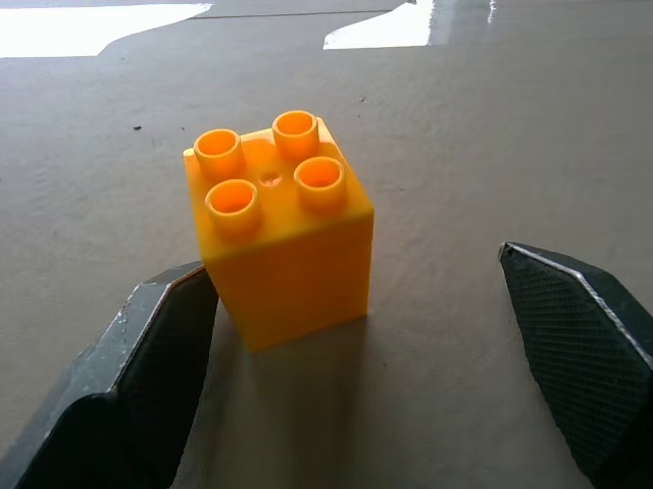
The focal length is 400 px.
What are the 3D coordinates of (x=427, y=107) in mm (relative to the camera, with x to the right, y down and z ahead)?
(41, -58, 166)

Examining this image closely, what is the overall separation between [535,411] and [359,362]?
0.039 m

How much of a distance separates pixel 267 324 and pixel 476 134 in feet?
0.367

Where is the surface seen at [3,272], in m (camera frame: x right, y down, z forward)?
(-0.099, 0.008, 0.122)

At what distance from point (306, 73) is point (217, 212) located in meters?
0.145

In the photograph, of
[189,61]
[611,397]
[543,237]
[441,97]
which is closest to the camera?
[611,397]

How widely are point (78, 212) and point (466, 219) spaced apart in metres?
0.129

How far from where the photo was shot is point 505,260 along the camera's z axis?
9.9cm

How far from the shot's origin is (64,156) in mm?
159

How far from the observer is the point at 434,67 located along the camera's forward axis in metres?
0.186

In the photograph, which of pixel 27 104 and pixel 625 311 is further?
pixel 27 104

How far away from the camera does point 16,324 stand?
10.9 cm

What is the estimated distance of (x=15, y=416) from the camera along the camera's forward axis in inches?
3.57

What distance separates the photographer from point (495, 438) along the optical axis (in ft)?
0.272

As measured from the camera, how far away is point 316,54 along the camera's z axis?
202 mm

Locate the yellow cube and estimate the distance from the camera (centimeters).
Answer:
(280, 238), 7.1 centimeters

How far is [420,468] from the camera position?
0.080 m

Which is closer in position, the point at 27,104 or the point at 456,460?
the point at 456,460
